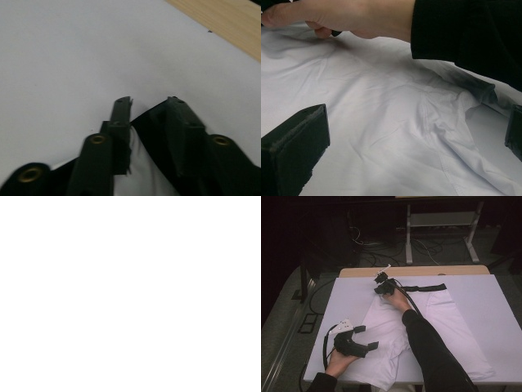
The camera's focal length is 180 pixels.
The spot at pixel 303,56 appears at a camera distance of 23.6 centimeters.
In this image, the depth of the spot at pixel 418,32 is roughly 19.6 centimeters.
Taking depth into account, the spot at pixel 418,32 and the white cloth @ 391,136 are 11.4 centimeters apart.
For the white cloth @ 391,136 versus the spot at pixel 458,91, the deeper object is the spot at pixel 458,91.
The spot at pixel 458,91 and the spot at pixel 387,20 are 12.8 centimeters apart.
